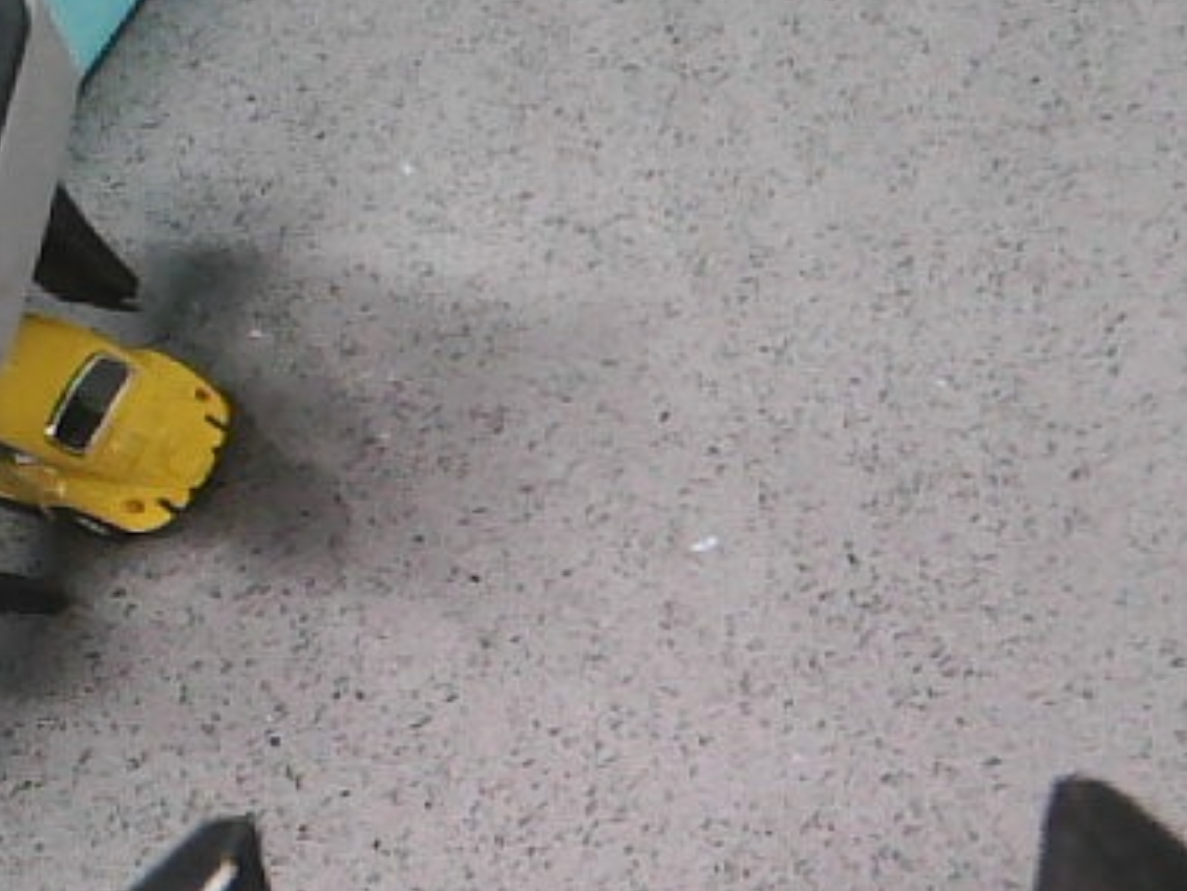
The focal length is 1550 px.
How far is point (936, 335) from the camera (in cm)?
36.7
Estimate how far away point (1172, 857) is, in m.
0.100
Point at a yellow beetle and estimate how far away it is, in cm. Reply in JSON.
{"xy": [92, 432], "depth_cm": 37.1}
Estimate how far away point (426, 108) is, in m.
0.446
